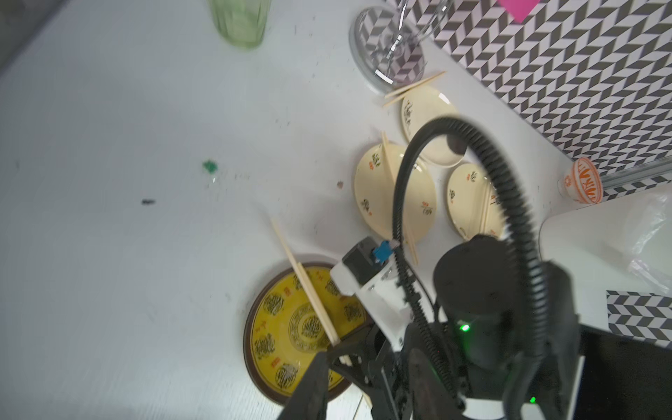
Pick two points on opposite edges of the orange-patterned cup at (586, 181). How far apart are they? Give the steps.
Physical size: about 9.2 cm
Edges: (572, 199), (597, 170)
Size in pixels = sqrt((597 - 572)^2 + (199 - 170)^2) = 38 px
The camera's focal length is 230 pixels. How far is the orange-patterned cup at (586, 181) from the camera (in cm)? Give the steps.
Distance = focal length * physical size / size in pixels = 230 * 9.2 / 38 = 55.7 cm
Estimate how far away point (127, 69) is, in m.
0.268
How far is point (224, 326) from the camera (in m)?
0.261
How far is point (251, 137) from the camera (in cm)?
31.2
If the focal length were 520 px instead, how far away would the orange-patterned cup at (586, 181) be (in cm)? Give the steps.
Distance = focal length * physical size / size in pixels = 520 * 9.2 / 38 = 125.9 cm
